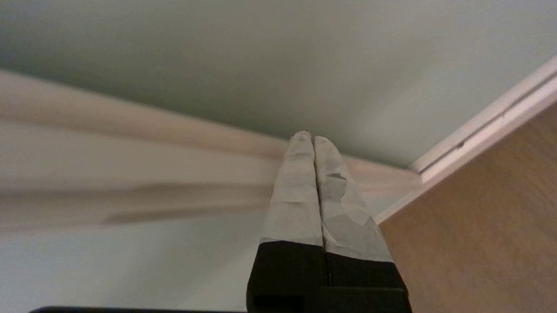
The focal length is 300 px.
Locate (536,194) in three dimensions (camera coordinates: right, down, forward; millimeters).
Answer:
(508, 76, 569)

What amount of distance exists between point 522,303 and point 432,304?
0.16 m

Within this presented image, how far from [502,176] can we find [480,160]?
2.03 inches

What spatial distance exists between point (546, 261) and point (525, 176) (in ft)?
0.54

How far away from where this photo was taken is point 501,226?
0.59 m

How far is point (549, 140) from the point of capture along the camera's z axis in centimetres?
57.2

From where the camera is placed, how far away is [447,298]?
0.61 m

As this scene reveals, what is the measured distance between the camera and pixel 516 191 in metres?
0.58

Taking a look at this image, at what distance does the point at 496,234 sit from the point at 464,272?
0.338 ft

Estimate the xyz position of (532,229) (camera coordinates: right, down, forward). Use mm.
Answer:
(497, 144, 564)

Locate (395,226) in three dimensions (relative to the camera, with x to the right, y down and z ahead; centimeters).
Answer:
(27.1, 16.2, 67.8)

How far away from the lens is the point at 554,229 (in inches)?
21.65

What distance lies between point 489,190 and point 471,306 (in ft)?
0.79

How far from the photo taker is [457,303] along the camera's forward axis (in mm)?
604

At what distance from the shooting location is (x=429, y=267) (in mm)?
636

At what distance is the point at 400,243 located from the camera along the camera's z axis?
66.9 centimetres

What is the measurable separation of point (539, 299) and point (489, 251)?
0.11 meters

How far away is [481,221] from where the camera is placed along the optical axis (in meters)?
0.60
